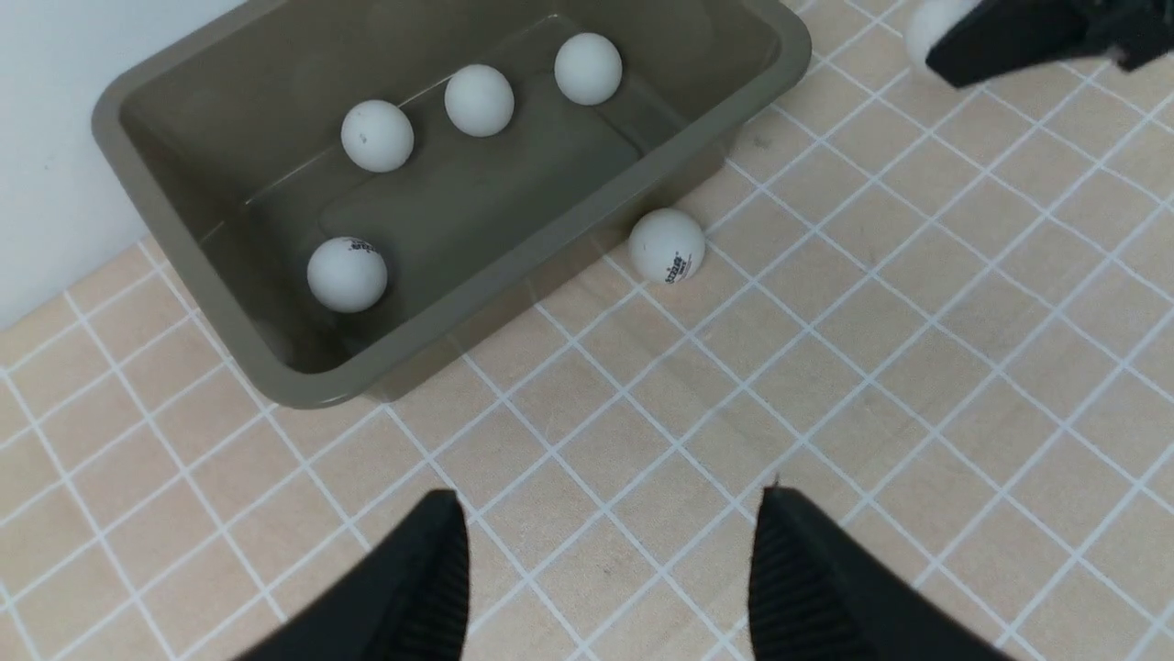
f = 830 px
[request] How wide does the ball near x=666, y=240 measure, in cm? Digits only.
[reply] 3.9
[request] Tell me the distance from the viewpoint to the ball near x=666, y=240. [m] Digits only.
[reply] 0.420
